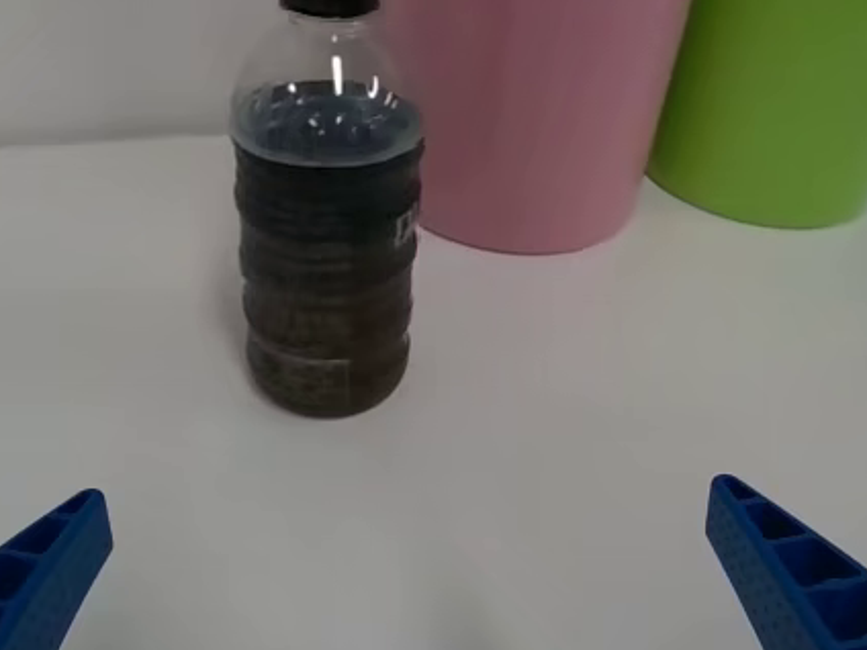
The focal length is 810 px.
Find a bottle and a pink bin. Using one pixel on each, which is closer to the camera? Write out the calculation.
Bottle: at (328, 213), depth ≈ 26.7 cm
Pink bin: at (553, 11), depth ≈ 35.1 cm
Compare the depths: 26.7 < 35.1
Answer: bottle
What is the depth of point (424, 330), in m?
0.374
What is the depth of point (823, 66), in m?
0.408
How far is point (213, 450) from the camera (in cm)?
30.3
